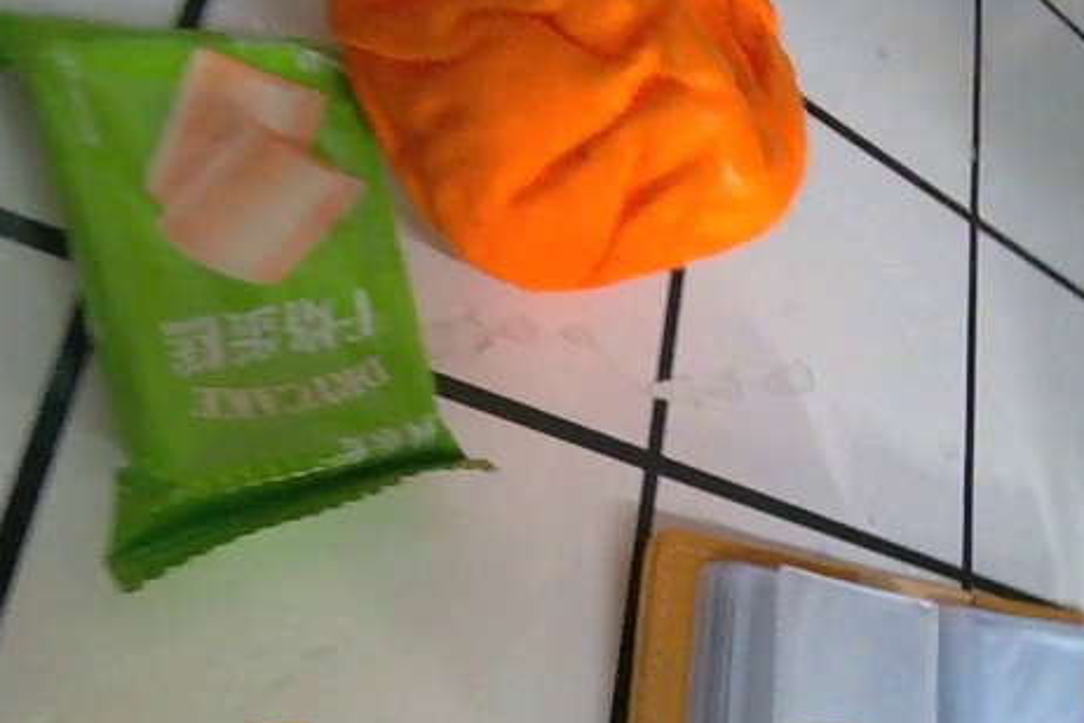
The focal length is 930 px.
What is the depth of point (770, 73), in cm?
14.0
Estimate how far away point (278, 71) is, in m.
0.13
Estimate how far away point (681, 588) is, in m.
0.17
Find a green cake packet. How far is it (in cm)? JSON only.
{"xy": [252, 289], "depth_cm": 12.4}
